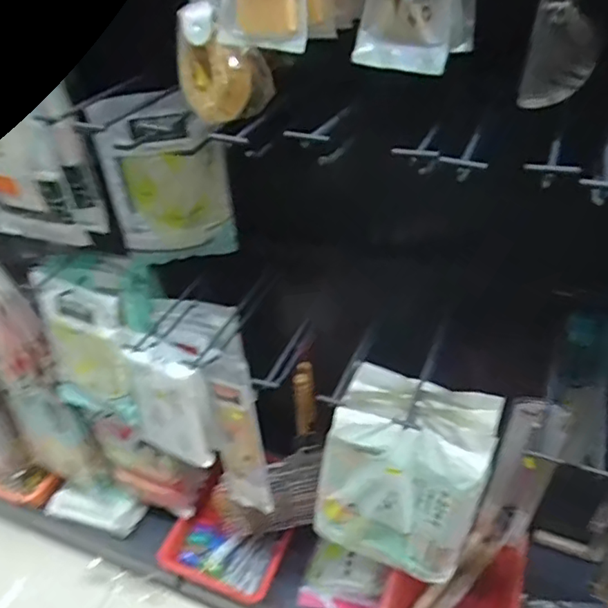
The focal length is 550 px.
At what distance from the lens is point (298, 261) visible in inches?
48.57

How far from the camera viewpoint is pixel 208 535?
1.271 metres

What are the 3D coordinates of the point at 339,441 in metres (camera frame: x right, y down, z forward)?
(0.051, 0.196, 0.784)

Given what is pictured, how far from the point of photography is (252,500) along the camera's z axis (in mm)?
995

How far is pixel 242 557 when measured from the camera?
1.231 m

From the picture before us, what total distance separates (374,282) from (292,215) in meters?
0.223

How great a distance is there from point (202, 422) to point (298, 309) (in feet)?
1.575

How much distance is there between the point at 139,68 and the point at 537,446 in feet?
2.575

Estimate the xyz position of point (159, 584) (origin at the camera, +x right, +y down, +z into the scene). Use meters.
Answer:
(-0.360, 0.698, 1.366)

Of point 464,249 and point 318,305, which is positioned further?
point 318,305

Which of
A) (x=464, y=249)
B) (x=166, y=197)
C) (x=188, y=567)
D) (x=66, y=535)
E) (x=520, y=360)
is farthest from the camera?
(x=66, y=535)

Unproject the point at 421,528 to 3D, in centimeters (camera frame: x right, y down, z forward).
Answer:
(17.4, 33.1, 81.1)

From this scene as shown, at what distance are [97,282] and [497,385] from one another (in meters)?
0.799

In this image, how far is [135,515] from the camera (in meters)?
1.309

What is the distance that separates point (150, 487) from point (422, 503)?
68.4 cm

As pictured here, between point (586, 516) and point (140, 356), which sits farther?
point (586, 516)

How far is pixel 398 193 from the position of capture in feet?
3.072

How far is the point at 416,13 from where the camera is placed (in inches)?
16.61

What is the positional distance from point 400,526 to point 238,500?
1.073ft

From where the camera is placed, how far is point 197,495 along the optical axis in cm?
123.9

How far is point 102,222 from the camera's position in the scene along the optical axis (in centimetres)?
78.7

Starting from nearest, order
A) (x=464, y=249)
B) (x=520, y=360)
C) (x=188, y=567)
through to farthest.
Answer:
(x=464, y=249) → (x=520, y=360) → (x=188, y=567)

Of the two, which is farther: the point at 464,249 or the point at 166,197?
the point at 464,249
